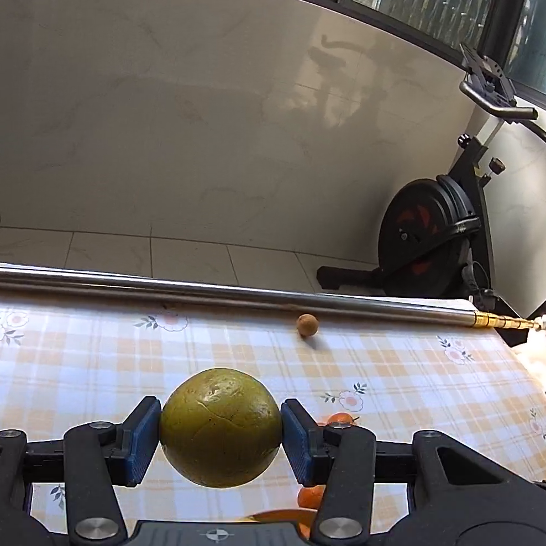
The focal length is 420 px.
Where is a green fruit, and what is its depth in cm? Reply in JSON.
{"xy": [221, 420], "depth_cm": 12.4}
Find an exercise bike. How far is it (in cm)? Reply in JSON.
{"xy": [433, 248], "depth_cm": 123.4}
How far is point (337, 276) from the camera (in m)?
1.56
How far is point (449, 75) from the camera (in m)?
1.25
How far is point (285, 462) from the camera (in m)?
0.36
